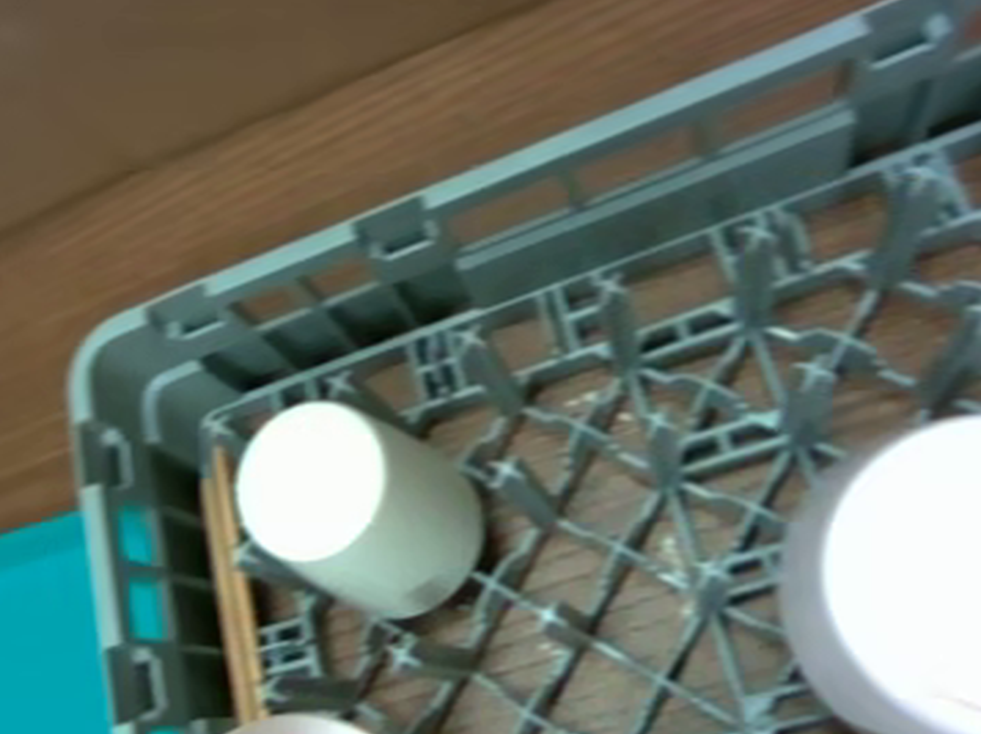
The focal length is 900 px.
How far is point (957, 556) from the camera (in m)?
0.25
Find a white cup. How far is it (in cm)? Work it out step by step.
Position in the image: (358, 501)
Opposite edges: (321, 585), (397, 433)
Size in pixels = sqrt((397 - 321)^2 + (585 - 433)^2) = 170 px
Physical size: about 6.1 cm
Depth = focal length * physical size / size in pixels = 900 * 6.1 / 170 = 32.3 cm
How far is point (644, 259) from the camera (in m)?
0.39
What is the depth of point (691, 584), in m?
0.35
